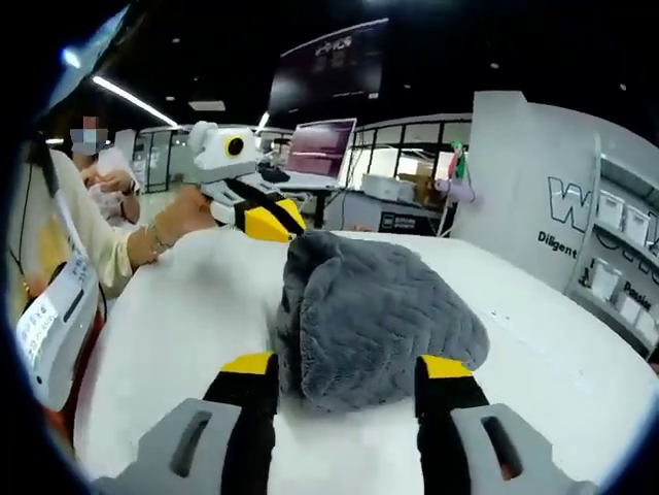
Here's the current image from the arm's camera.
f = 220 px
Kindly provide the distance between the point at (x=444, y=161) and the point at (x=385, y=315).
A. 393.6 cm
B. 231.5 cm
A. 393.6 cm
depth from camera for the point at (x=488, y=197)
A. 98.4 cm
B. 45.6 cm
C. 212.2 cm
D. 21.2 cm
C. 212.2 cm
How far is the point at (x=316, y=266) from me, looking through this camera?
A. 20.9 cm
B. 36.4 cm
A. 20.9 cm
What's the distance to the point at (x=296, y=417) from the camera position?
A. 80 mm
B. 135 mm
B. 135 mm
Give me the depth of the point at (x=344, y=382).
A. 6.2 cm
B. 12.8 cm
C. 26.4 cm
B. 12.8 cm
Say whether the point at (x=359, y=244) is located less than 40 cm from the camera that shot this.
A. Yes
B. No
A. Yes
